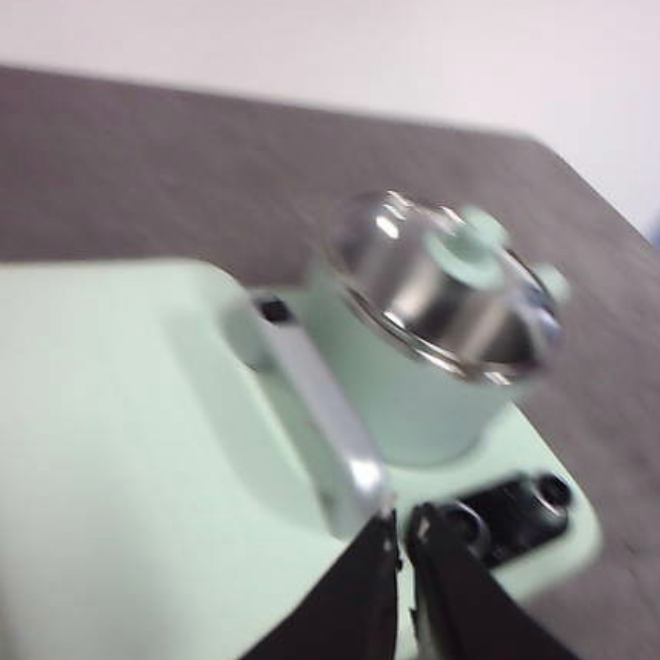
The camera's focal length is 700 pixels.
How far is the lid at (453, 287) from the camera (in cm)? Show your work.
True size ≈ 14.6 cm
Edge pixels: (346, 218), (550, 350)
Size in pixels = √((550 - 346)² + (350 - 218)²) = 243 px
Depth = focal length · true size / size in pixels = 700 · 14.6 / 243 = 42.1 cm
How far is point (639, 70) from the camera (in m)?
1.175
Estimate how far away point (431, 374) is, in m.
0.365
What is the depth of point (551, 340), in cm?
42.6
